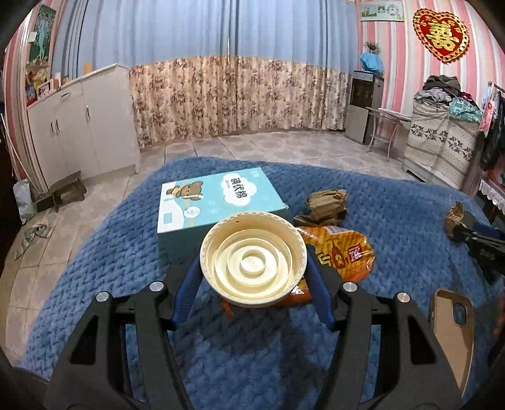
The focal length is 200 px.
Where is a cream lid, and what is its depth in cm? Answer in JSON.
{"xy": [253, 263], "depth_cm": 10.7}
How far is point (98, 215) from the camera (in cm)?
97.0
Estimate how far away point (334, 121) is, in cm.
254.8
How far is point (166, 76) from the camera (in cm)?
156.8
